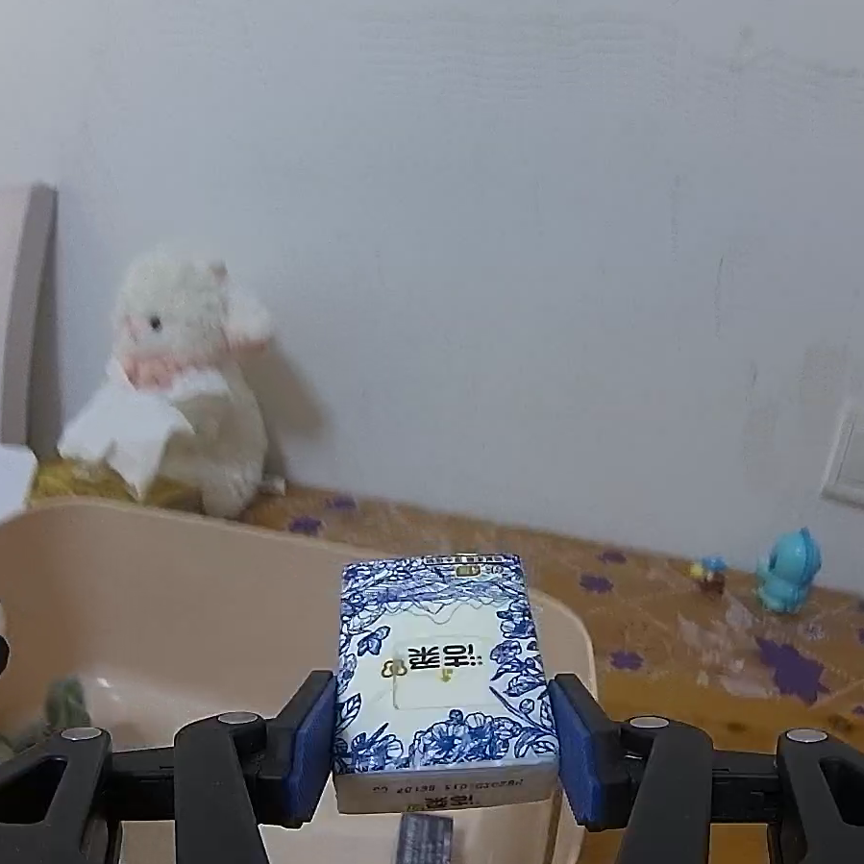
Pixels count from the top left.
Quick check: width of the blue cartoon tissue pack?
About 0.039 meters.
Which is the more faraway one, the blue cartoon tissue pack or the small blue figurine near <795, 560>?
I'd go with the small blue figurine.
